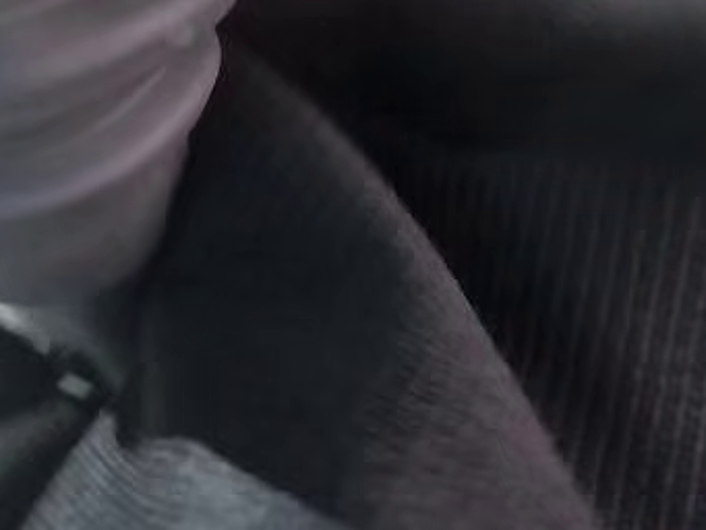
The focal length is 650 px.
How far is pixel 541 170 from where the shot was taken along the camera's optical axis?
2.88 inches

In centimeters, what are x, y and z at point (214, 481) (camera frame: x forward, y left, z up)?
(5.8, 1.2, -1.9)

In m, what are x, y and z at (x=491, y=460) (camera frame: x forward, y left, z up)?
(0.059, -0.012, -0.017)

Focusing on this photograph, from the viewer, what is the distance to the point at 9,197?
57 mm

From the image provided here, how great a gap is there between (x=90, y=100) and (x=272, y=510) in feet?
0.127

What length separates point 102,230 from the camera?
6.4 centimetres

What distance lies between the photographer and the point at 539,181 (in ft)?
0.238

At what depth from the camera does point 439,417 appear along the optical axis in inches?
2.35

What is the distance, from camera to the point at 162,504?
58 millimetres

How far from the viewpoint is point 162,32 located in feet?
0.191

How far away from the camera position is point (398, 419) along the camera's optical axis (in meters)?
0.059

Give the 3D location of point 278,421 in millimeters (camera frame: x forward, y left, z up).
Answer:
(60, 7, -14)

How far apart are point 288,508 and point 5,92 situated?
0.040 metres

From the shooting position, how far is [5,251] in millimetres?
61

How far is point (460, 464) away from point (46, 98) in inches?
1.83

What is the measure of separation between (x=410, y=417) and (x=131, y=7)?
0.143ft
